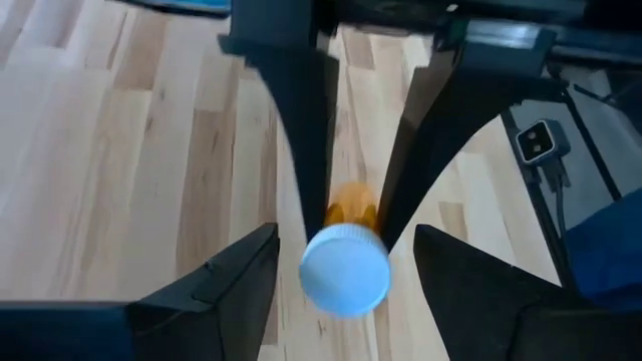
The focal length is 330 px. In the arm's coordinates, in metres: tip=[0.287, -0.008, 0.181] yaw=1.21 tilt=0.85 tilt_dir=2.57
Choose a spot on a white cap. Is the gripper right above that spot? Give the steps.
White cap: at (346, 271)
Where the gripper would land: (353, 239)
Offset right in the picture ≈ -0.008 m
Offset up in the picture ≈ -0.015 m
Picture right, in the arm's axes = (cos(yaw), sin(yaw)) = (cos(1.21), sin(1.21)) = (0.353, 0.936)
Picture up, in the arm's axes = (-sin(yaw), cos(yaw)) = (-0.936, 0.353)
Move = offset right * picture right + offset up * picture up = -0.008 * (0.353, 0.936) + (-0.015) * (-0.936, 0.353) = (0.011, -0.013) m
Target = tip + move = (0.287, -0.008) + (0.011, -0.013) = (0.298, -0.021) m
Length of the move = sqrt(0.011^2 + (-0.013)^2) = 0.017 m
Lined up (within 0.02 m)? 0.017 < 0.02, so yes
